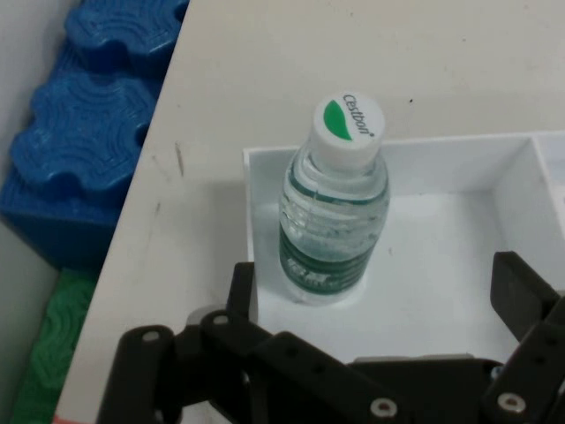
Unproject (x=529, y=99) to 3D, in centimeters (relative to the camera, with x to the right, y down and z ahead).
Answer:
(21.5, -9.8, 47.1)

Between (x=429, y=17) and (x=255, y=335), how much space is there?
1.524 ft

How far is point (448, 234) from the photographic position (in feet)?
1.330

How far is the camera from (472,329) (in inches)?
14.65

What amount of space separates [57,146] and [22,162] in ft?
0.108

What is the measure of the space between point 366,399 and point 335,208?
0.548ft

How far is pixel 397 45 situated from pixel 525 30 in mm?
125

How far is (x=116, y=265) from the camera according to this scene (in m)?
0.392

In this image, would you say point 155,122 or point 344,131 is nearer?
point 344,131

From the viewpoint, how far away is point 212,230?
1.333 feet

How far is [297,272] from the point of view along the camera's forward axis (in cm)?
32.7

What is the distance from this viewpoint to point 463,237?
1.328 feet

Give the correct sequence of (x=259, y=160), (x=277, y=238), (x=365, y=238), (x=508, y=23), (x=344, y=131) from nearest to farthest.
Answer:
(x=344, y=131) → (x=365, y=238) → (x=259, y=160) → (x=277, y=238) → (x=508, y=23)

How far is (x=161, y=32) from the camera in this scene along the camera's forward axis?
1.753 ft

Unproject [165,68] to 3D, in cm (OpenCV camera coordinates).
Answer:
(-11.9, -14.5, 54.2)

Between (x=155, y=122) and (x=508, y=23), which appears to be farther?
(x=508, y=23)

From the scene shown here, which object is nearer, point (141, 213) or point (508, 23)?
point (141, 213)

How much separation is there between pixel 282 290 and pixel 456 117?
8.51 inches

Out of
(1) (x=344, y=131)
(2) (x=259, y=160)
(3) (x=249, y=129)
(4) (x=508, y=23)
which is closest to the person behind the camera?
(1) (x=344, y=131)

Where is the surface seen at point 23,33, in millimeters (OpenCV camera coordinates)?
(-245, -169, 510)

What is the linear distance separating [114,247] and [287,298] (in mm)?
134

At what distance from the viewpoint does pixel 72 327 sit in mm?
585

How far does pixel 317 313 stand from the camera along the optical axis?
1.235ft
